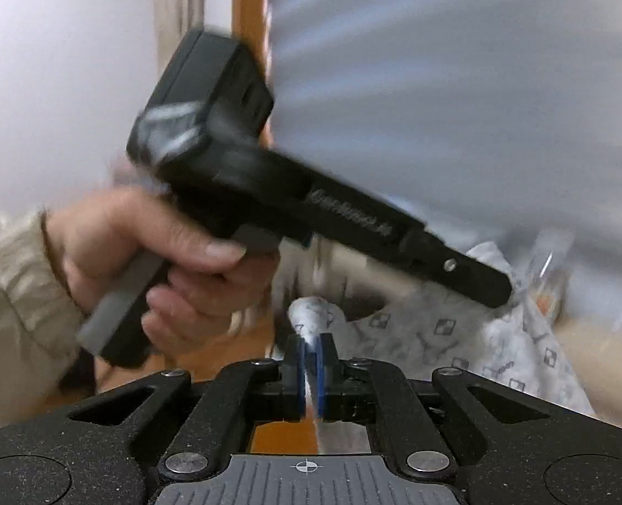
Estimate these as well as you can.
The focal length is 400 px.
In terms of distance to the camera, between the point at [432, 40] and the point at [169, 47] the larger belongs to the point at [169, 47].
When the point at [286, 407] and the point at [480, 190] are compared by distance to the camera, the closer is the point at [286, 407].
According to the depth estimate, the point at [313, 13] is 80.3 centimetres from the camera.
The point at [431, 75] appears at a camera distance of 55.0 centimetres.
